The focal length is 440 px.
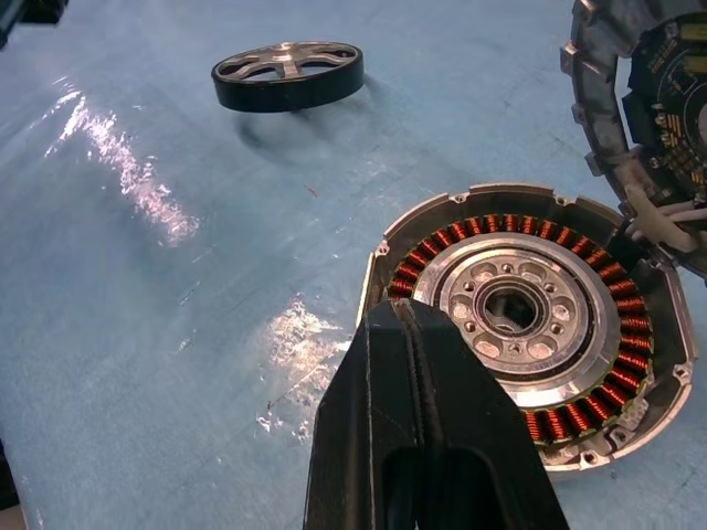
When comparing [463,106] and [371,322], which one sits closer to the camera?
[371,322]

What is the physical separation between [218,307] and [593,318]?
0.489 feet

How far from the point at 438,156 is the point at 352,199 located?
5.0 cm

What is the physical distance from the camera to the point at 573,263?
0.143 meters

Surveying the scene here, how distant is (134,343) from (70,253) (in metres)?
0.078

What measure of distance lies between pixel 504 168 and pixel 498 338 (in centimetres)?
10.8

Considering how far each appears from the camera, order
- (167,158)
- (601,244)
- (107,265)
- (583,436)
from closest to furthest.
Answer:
(583,436)
(601,244)
(107,265)
(167,158)

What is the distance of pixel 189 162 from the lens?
25.3cm

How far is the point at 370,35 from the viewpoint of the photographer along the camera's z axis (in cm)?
29.1

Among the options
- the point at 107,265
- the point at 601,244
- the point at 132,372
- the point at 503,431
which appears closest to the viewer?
the point at 503,431

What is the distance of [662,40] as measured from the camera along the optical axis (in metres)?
0.098

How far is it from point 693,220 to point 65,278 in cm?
26.2

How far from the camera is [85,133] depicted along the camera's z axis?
0.290 m

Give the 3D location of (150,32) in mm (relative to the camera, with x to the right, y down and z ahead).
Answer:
(-160, -190, 349)

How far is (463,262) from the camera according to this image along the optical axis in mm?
151

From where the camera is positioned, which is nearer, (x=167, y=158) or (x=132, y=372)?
(x=132, y=372)

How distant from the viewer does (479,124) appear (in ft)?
0.754

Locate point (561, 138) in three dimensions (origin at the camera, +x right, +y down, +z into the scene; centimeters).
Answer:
(10.6, -6.3, 21.4)

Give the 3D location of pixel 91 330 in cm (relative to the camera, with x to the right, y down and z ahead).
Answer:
(-12.0, 3.1, 20.2)

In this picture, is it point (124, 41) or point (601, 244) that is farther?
point (124, 41)

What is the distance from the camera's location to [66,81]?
334mm

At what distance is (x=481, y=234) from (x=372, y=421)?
0.113m

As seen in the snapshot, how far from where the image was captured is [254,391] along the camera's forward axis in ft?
0.566
